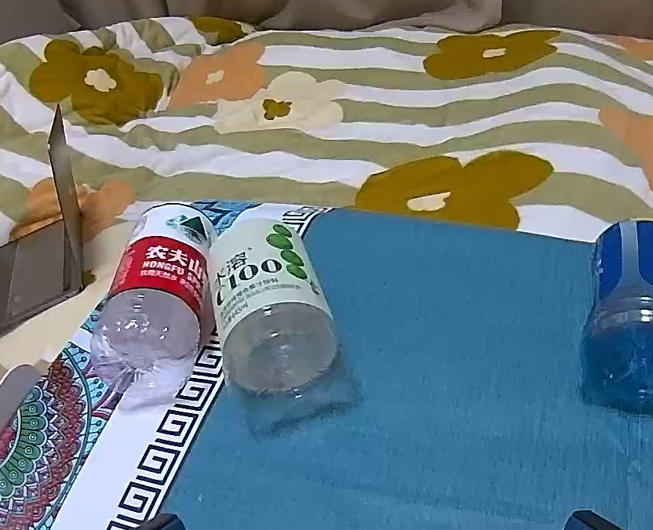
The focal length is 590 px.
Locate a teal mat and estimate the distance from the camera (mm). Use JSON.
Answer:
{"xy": [426, 454], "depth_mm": 269}

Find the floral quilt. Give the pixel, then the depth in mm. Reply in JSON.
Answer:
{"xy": [505, 140], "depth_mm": 769}

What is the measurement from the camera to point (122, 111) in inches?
46.72

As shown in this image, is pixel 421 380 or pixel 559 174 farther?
pixel 559 174

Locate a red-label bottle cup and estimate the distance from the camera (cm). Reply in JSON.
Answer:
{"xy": [159, 305], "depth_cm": 32.0}

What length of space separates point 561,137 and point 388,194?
0.25 meters

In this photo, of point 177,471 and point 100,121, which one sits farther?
point 100,121

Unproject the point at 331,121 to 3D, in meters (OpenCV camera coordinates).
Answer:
(0.006, -0.246, 0.983)

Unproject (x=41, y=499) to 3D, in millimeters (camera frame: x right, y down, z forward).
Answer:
(-168, 126, 289)

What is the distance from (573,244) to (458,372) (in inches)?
5.42

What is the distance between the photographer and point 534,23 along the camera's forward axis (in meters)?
1.28

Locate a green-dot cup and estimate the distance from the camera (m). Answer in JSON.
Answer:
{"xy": [273, 313], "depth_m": 0.284}

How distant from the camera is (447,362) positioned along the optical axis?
1.020 feet

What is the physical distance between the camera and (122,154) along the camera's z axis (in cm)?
104.5

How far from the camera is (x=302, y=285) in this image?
301 mm

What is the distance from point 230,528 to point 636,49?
1.22m

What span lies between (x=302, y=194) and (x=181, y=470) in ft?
1.87

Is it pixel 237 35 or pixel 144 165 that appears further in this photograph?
pixel 237 35

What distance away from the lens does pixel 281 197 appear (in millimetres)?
821

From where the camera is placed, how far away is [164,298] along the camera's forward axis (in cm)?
32.0

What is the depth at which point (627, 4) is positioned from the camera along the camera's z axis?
3.911 ft

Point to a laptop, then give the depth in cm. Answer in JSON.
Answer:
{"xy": [30, 270], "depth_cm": 81.8}
